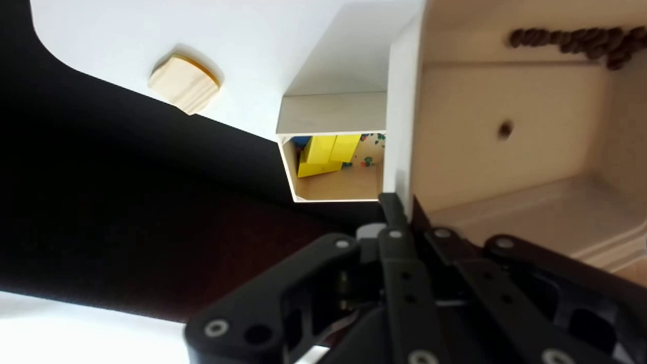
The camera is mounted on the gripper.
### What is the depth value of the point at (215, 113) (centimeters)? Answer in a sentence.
The point at (215, 113) is at a depth of 47.8 centimeters.

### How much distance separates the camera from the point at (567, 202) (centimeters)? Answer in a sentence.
The depth of the point at (567, 202) is 25.5 centimeters.

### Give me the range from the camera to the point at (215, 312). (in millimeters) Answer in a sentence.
From the lens, the point at (215, 312) is about 91 millimeters away.

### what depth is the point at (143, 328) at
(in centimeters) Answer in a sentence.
Looking through the camera, the point at (143, 328) is about 89.0 centimeters away.

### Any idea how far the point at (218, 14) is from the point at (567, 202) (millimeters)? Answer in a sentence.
The distance of the point at (218, 14) from the point at (567, 202) is about 346 millimeters.

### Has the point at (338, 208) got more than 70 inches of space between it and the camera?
Nope.

